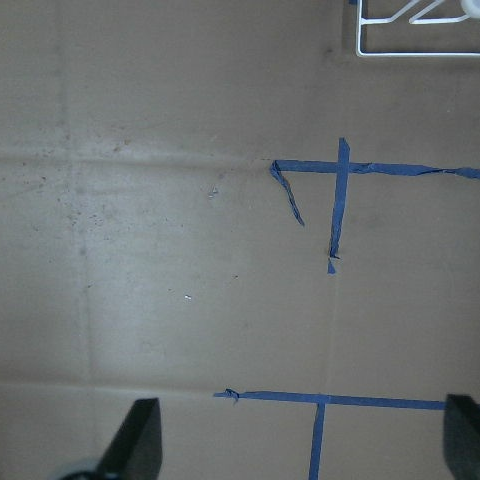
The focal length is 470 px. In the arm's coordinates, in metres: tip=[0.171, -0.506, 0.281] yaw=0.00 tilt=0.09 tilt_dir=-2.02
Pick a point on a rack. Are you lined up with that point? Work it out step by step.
Rack: pixel (464, 39)
Going straight down, the gripper lands at: (290, 242)
Error right in the picture ≈ 0.149 m
Error up in the picture ≈ 0.174 m
Picture right, in the arm's axes = (cos(yaw), sin(yaw)) = (cos(0.00), sin(0.00)) = (1.000, 0.000)
Picture up, in the arm's axes = (-sin(yaw), cos(yaw)) = (0.000, 1.000)
Move = error right · picture right + error up · picture up = 0.149 · (1.000, 0.000) + 0.174 · (0.000, 1.000) = (0.149, 0.174) m
New position = tip + move = (0.171, -0.506) + (0.149, 0.174) = (0.320, -0.332) m
Length of the move = √(0.149² + 0.174²) = 0.229 m
Lined up (within 0.02 m)? 0.229 ≥ 0.02, so no
